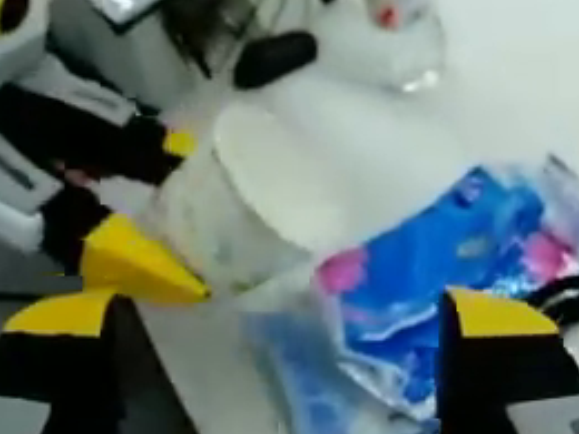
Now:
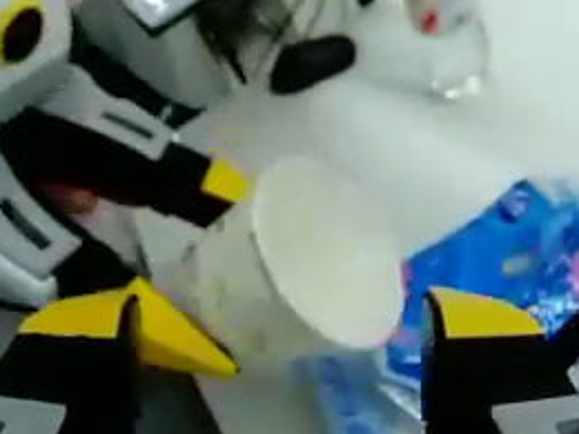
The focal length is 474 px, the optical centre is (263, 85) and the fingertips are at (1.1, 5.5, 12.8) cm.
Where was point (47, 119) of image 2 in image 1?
[25, 94]
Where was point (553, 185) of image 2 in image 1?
[506, 171]
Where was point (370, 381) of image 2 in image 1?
[330, 359]
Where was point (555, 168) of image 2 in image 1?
[509, 154]
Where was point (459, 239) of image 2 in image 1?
[415, 225]
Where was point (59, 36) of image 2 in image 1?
[41, 16]
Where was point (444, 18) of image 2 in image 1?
[401, 14]
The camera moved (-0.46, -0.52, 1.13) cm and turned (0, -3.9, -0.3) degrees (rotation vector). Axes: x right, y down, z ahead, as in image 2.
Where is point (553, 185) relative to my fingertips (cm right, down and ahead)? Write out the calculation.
Match in image 1: (506, 171)
Lens distortion: too large to triangulate
Depth by eye ≈ 23.5 cm
Right of the camera ≈ 16.9 cm
Down from the camera ≈ 5.9 cm
Offset = (right, down, depth) - fingertips = (16.9, 5.9, 23.5) - (1.1, 5.5, 12.8) = (15.8, 0.4, 10.7) cm
Between the fingers? no
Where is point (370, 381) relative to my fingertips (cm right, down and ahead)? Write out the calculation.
Match in image 1: (330, 359)
Lens distortion: too large to triangulate
Depth by eye ≈ 20.1 cm
Right of the camera ≈ 5.4 cm
Down from the camera ≈ 15.0 cm
Offset = (right, down, depth) - fingertips = (5.4, 15.0, 20.1) - (1.1, 5.5, 12.8) = (4.3, 9.5, 7.3) cm
Between the fingers? no
